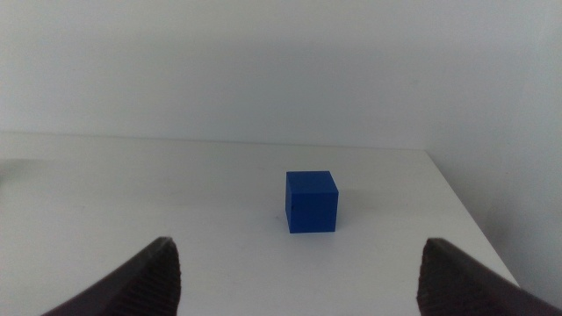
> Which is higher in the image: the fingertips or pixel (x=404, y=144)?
Pixel (x=404, y=144)
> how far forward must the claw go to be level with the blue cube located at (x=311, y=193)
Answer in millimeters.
Approximately 273 mm
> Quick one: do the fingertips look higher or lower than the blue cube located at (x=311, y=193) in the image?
Lower
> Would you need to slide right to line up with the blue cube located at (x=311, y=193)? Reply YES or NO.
YES
